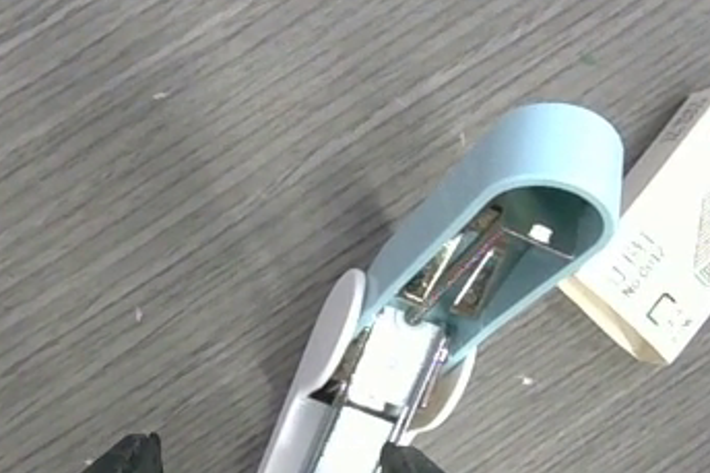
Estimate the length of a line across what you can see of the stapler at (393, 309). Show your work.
Actual span ≈ 3.0 cm
Endpoints: (347, 273), (471, 370)
Apparent span = sqrt((471 - 347)^2 + (370 - 273)^2) = 157 px
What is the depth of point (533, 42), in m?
0.195
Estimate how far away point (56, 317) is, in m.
0.185
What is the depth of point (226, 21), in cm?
18.4
